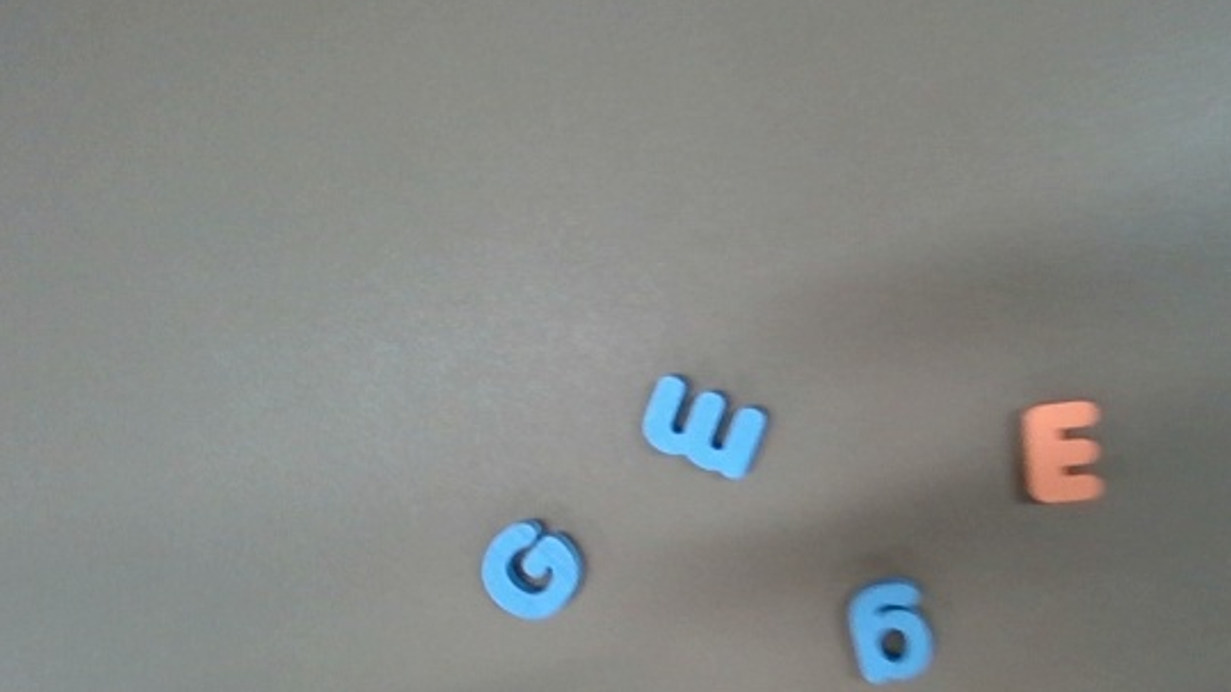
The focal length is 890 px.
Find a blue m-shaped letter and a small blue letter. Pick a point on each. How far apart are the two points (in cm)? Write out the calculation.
Blue m-shaped letter: at (693, 435), depth: about 28.8 cm
Small blue letter: at (530, 569), depth: about 29.8 cm
Difference in the image plane: about 7.1 cm
Depth difference = 29.8 - 28.8 = 1.0 cm
Straight-line distance = sqrt(difference in the image plane^2 + depth difference^2) = sqrt(7.1^2 + 1.0^2) = 7.2 cm
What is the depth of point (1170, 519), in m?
0.287
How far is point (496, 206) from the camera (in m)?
0.289
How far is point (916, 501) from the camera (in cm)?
29.2
